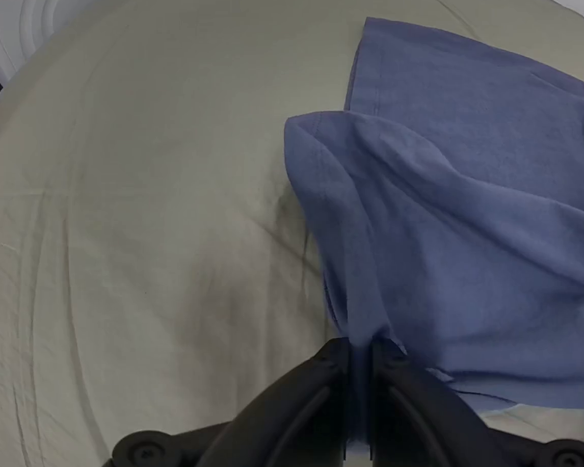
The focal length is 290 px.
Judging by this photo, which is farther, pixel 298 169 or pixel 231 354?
pixel 298 169

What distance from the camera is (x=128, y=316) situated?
5.39 inches

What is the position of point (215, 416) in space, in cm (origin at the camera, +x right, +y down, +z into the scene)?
(-3.9, 8.1, 11.2)

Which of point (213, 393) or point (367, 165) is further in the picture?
point (367, 165)

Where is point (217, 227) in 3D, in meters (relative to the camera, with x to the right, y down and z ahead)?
(-0.039, -0.003, 0.152)

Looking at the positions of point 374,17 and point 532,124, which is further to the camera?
point 374,17

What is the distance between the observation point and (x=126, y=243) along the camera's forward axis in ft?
0.510

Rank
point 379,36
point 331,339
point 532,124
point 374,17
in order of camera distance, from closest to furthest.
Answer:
point 331,339, point 532,124, point 379,36, point 374,17

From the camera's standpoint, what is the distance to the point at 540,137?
5.95 inches

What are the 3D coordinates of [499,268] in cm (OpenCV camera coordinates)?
(10.2, 1.9, 11.8)

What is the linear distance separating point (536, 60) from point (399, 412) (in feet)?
1.263

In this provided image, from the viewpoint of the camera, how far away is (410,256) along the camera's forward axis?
126mm

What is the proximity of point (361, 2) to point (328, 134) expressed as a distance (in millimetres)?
261

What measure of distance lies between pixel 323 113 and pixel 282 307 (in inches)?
4.40

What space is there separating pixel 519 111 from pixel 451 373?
202 mm

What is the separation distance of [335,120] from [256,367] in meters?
0.135

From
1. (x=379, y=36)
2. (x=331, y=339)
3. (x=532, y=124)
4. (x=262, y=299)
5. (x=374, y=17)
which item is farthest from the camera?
(x=374, y=17)

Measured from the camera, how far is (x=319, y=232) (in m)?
0.136

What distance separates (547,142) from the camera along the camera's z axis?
149 millimetres

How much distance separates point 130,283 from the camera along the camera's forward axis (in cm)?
14.5

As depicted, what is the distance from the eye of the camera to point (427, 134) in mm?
159

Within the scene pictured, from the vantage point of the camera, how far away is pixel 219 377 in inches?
4.72

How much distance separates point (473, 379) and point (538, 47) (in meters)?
0.415
